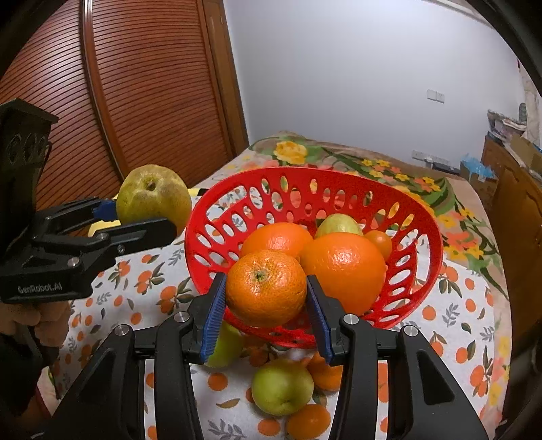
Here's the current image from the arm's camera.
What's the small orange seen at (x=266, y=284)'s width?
42 mm
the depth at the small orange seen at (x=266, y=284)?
98 mm
